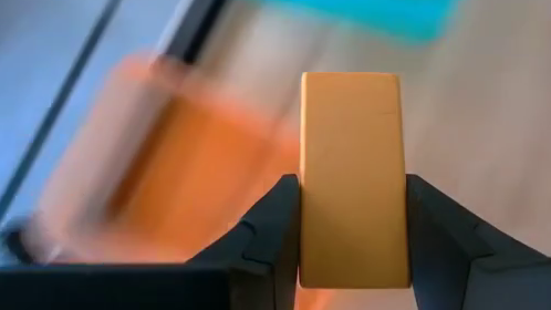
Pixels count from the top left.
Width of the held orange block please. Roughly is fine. About 0.03 metres.
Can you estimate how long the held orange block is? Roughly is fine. I make the held orange block about 0.06 metres.
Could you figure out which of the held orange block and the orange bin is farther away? The orange bin.
